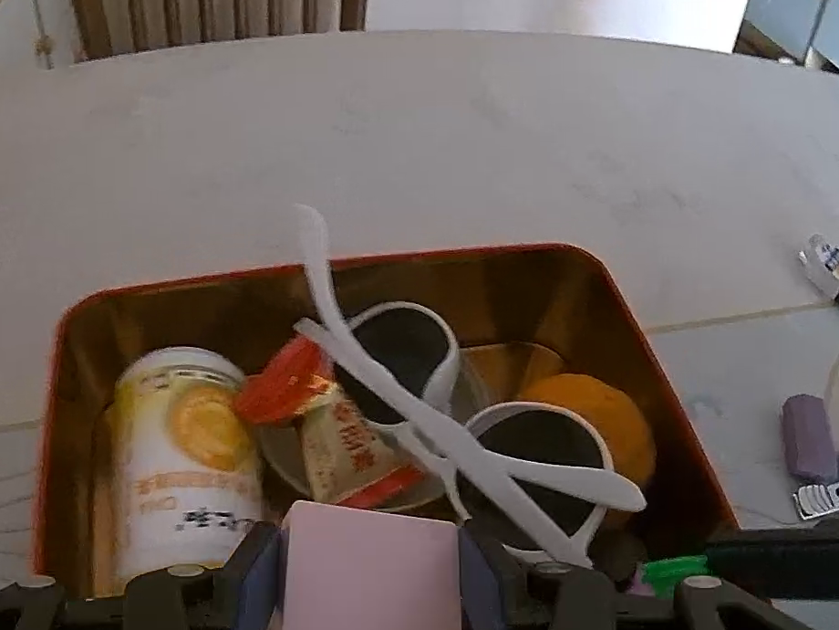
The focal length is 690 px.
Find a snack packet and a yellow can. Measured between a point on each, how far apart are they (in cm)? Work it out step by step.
Snack packet: pixel (349, 452), depth ≈ 19.7 cm
Yellow can: pixel (185, 461), depth ≈ 18.0 cm
Gap across the image ≈ 4.4 cm
Depth gap = 19.7 - 18.0 = 1.7 cm
Distance = √(gap across the image² + depth gap²) = √(4.4² + 1.7²) = 4.7 cm
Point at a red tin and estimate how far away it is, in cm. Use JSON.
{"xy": [635, 372], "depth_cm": 20.6}
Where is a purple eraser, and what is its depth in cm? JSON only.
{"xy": [808, 438], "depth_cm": 24.1}
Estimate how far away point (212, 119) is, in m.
0.379
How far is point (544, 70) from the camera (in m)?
0.438
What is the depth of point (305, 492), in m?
0.199
